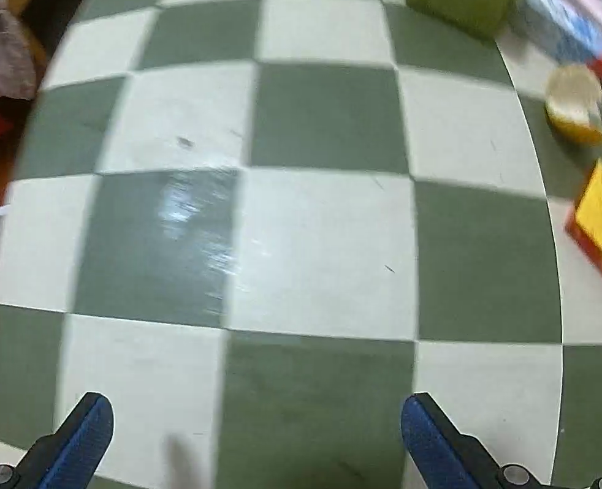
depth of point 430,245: 0.163 metres
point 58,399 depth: 0.140 metres
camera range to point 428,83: 0.195 metres
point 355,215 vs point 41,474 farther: Point 355,215
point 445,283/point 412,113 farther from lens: Point 412,113
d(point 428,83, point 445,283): 0.116 metres
